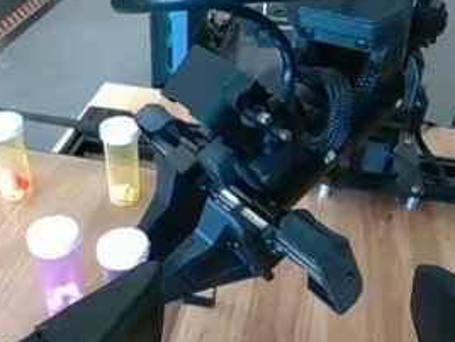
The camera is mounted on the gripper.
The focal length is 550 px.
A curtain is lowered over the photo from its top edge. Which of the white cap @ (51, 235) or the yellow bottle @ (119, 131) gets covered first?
the yellow bottle
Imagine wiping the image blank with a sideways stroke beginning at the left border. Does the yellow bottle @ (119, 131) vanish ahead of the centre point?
yes
